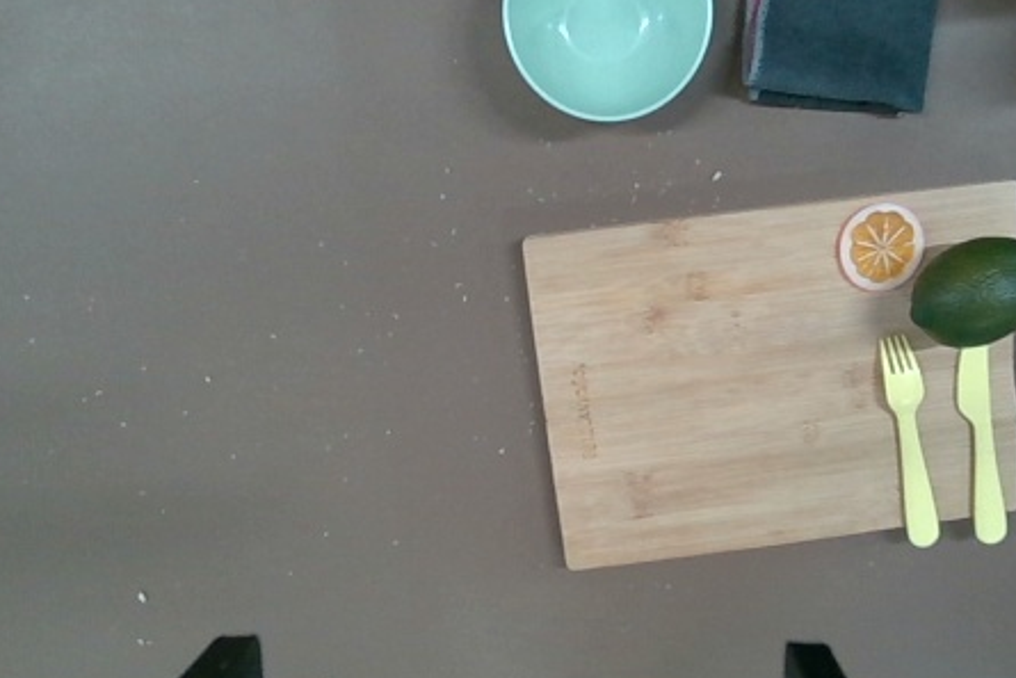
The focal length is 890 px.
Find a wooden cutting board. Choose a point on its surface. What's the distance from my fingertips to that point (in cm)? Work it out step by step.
Where the fingertips would meet: at (531, 664), depth ≈ 16.4 cm
Wooden cutting board: at (718, 416), depth ≈ 60.4 cm
Forward = object depth − fingertip depth = 60.4 − 16.4 = 44.0 cm
Right of the fingertips ≈ 9.8 cm
Down from the fingertips ≈ -0.9 cm
Straight-line distance = √(forward² + right² + down²) = √(44.0² + 9.8² + (-0.9)²) = 45.1 cm
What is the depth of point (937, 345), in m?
0.60
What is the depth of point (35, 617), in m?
0.63
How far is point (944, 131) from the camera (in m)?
0.58
